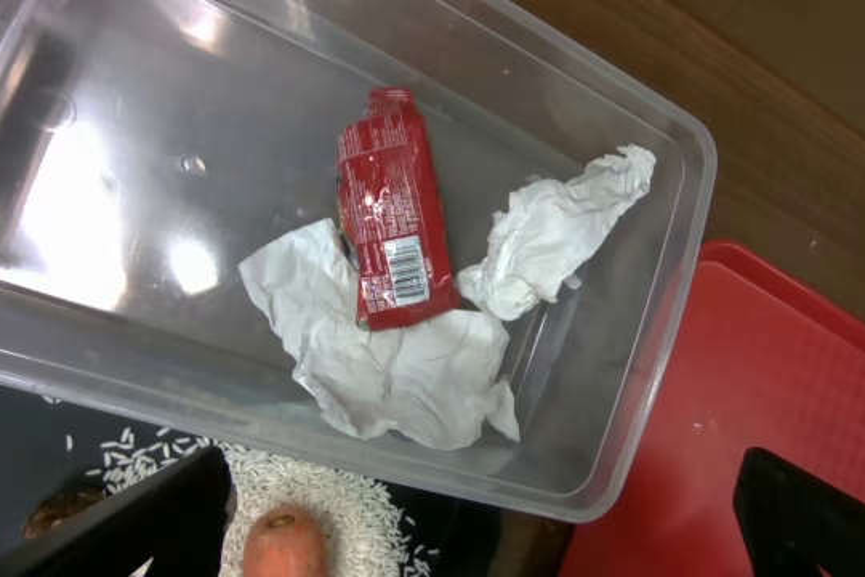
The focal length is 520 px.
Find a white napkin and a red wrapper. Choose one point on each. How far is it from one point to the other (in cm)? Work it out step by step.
White napkin: pixel (402, 379), depth ≈ 26.0 cm
Red wrapper: pixel (388, 202), depth ≈ 24.9 cm
Offset in the image plane ≈ 8.6 cm
Depth offset = 26.0 − 24.9 = 1.1 cm
Straight-line distance = √(offset in the image plane² + depth offset²) = √(8.6² + 1.1²) = 8.7 cm
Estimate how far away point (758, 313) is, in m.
0.382
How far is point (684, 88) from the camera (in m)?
0.364
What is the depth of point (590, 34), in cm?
33.7
